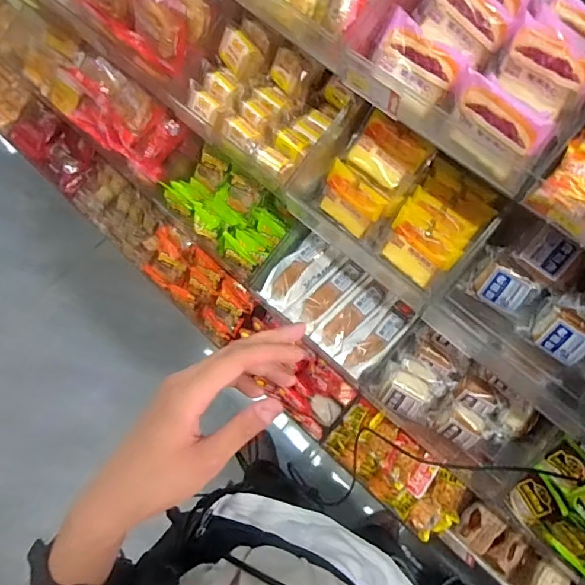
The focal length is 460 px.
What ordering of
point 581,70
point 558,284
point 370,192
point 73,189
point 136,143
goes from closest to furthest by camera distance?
1. point 581,70
2. point 558,284
3. point 370,192
4. point 136,143
5. point 73,189

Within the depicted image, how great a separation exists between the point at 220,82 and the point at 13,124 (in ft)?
2.805

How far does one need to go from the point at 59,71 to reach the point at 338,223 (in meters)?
0.826

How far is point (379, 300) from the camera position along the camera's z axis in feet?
3.134

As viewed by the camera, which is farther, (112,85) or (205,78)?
(112,85)

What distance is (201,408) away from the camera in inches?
12.76

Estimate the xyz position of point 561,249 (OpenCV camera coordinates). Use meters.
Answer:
(0.420, -0.067, 0.678)

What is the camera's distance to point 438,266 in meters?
0.773

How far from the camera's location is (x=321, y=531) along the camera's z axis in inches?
22.10

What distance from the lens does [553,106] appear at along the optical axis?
557mm

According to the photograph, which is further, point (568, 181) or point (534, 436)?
point (534, 436)

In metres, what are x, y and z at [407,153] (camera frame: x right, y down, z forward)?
(0.197, -0.236, 0.761)

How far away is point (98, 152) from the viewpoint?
4.104ft

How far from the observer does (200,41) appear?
2.862 ft

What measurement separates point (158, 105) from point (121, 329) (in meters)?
1.263

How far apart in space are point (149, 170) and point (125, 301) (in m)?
1.088

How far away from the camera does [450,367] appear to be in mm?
896

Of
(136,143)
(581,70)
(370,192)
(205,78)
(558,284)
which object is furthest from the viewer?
(136,143)

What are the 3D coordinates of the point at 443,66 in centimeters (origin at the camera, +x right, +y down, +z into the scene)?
(20.5, -30.5, 60.4)

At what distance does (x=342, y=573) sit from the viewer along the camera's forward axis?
0.483 m

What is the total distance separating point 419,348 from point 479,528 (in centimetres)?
43.3

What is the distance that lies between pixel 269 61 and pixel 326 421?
76.0 cm
